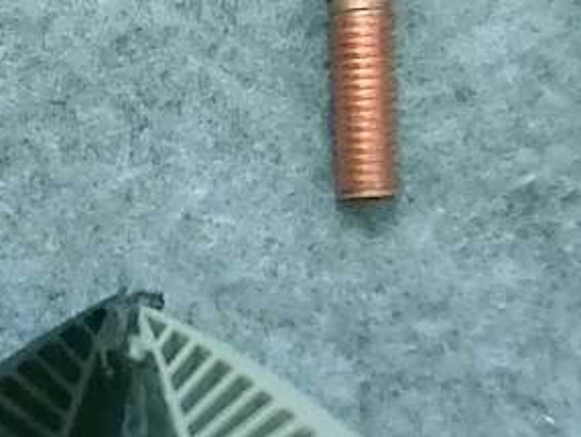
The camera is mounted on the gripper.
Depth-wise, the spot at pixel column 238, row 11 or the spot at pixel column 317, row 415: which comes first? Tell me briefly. The spot at pixel column 317, row 415 is in front.
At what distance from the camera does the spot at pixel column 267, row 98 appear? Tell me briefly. 13.9 cm or so.
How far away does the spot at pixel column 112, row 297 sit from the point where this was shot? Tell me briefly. It's 13.6 cm away.
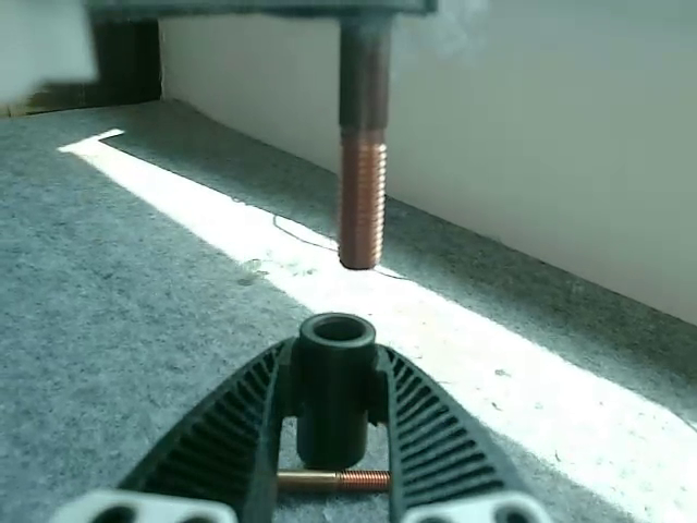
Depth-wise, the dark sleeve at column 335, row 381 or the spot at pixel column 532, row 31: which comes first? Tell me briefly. The dark sleeve at column 335, row 381 is in front.
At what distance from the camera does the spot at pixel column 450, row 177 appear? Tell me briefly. 49.2 cm or so.
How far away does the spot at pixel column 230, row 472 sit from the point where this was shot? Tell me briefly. It's 8.1 cm away.
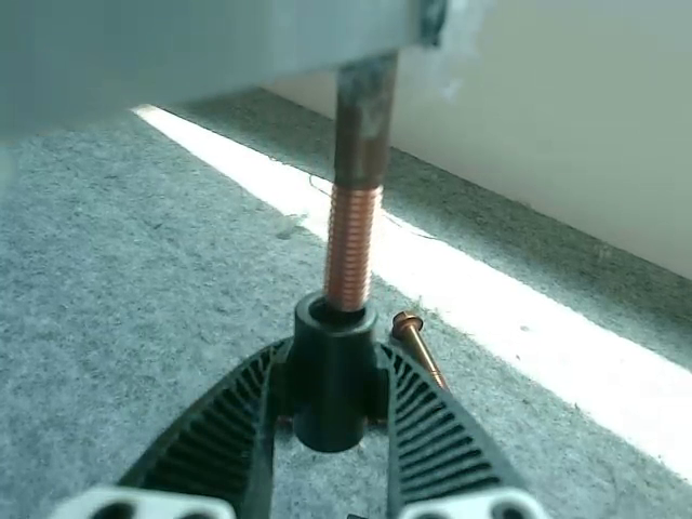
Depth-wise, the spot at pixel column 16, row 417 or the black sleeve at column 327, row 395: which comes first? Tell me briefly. The black sleeve at column 327, row 395 is in front.
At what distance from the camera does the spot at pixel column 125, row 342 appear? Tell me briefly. 27.4 cm or so.
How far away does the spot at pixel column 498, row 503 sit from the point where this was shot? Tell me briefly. It's 7.2 cm away.
